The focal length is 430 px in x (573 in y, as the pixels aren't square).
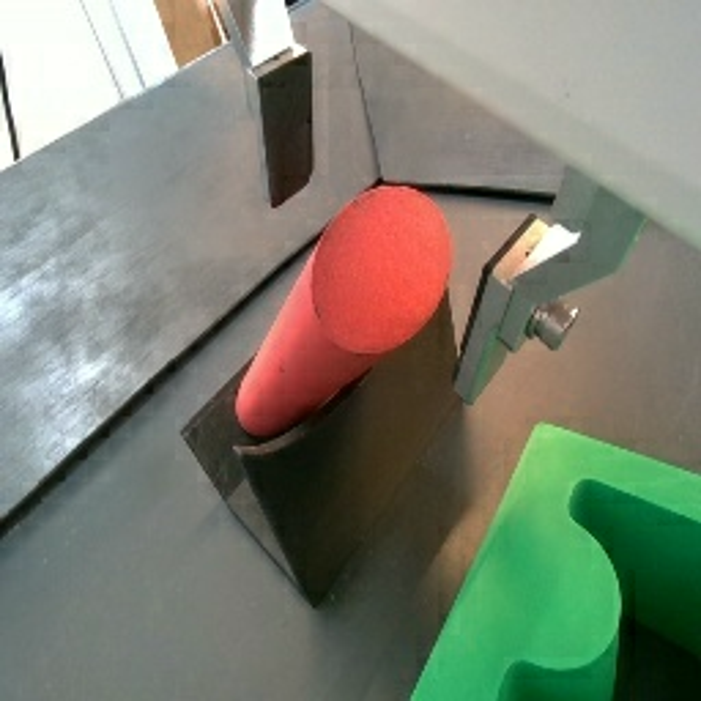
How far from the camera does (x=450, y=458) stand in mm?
218

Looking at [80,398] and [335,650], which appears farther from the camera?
[80,398]

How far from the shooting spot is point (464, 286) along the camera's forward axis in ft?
1.011

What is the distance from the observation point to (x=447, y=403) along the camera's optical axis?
0.769 ft

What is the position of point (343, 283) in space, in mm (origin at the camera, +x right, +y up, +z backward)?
(0, 15, -121)

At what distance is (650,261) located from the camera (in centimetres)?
26.1

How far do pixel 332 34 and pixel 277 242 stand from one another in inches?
9.58

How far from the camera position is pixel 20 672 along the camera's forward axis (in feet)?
0.725

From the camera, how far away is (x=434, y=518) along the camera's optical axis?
200 mm

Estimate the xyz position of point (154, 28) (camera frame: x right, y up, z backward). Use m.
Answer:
(-0.216, 0.281, -0.489)

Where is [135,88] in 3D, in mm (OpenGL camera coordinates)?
(-237, 227, -486)

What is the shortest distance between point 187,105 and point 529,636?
46.0 cm

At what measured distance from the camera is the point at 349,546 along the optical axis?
198 mm

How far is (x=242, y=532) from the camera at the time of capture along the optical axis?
232 mm

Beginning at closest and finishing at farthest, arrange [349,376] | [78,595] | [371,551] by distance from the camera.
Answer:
[349,376] < [371,551] < [78,595]

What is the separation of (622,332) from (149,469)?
0.300 metres

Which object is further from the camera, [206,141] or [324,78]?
[324,78]

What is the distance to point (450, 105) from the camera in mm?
415

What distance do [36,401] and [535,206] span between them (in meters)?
0.405

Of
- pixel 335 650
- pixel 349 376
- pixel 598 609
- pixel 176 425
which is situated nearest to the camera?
pixel 598 609

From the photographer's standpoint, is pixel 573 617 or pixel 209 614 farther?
pixel 209 614

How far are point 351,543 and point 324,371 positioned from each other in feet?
0.287

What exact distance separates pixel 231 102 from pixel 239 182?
0.076m
